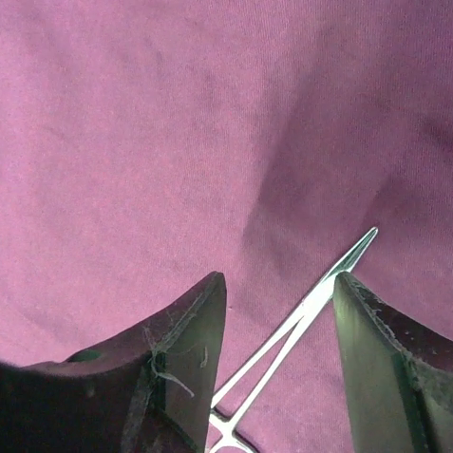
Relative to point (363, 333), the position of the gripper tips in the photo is higher.
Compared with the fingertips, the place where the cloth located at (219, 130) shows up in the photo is higher.
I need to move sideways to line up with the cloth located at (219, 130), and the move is 2.3 cm left.
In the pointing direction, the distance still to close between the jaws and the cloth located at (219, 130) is 4.8 cm.
